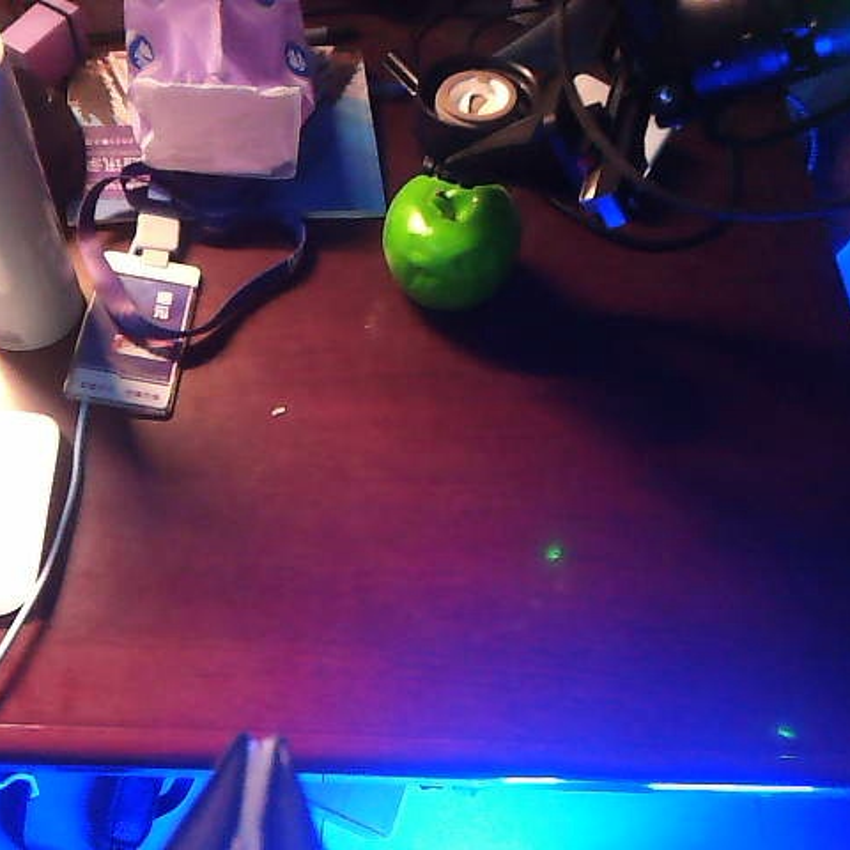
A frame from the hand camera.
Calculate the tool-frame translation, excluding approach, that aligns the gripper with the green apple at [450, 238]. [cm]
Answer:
right 6.9 cm, down 4.7 cm
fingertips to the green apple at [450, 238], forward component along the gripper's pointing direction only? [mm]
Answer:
385 mm
